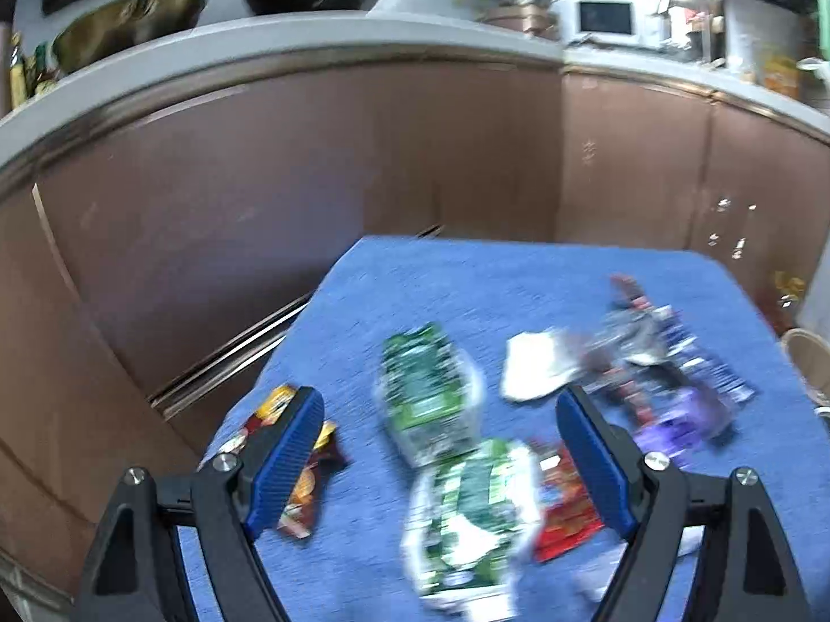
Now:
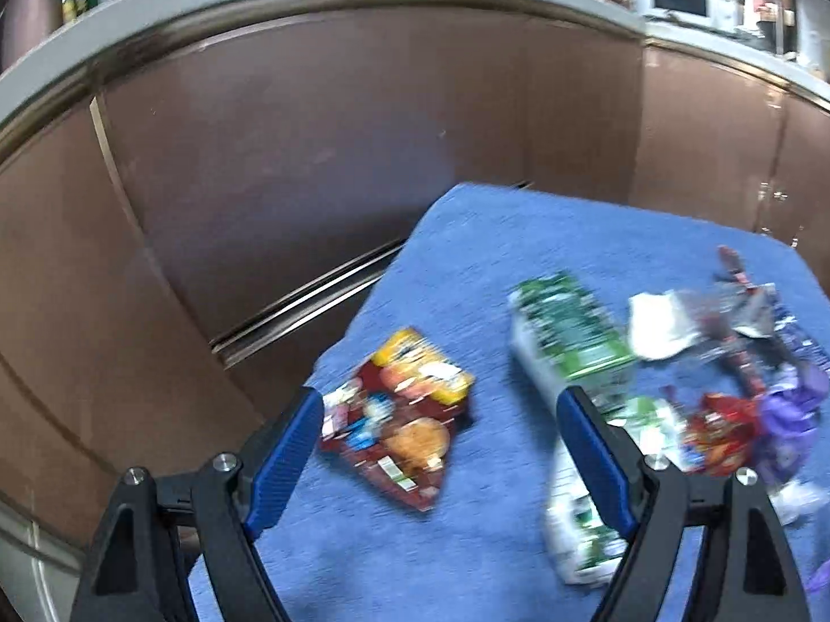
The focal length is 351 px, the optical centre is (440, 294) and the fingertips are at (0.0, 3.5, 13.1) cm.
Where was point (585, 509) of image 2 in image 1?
[435, 543]
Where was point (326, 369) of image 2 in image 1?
[233, 419]
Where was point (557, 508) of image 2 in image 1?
[409, 540]
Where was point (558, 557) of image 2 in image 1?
[409, 583]
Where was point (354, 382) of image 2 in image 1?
[243, 432]
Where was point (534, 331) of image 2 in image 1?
[385, 385]
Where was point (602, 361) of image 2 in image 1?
[432, 412]
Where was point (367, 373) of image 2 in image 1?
[251, 424]
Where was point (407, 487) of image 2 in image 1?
[290, 519]
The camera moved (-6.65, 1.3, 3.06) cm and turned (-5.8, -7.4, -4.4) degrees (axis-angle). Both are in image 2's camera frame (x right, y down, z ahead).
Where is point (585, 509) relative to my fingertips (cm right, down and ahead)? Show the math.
Match in image 1: (435, 543)
Lens distortion: too large to triangulate
Estimated depth ≈ 14.1 cm
Right of the camera ≈ 7.3 cm
Down from the camera ≈ 10.8 cm
Offset = (right, down, depth) − fingertips = (7.3, 10.8, 14.1) − (0.0, 3.5, 13.1) = (7.3, 7.3, 1.0) cm
Would the fingertips close on that exact spot? no
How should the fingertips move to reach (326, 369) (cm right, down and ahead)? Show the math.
Match in image 1: (233, 419)
Lens distortion: too large to triangulate
Estimated depth ≈ 24.8 cm
Right of the camera ≈ -8.5 cm
Down from the camera ≈ 5.6 cm
Offset = (right, down, depth) − fingertips = (-8.5, 5.6, 24.8) − (0.0, 3.5, 13.1) = (-8.5, 2.1, 11.7) cm
Would the fingertips close on that exact spot? no
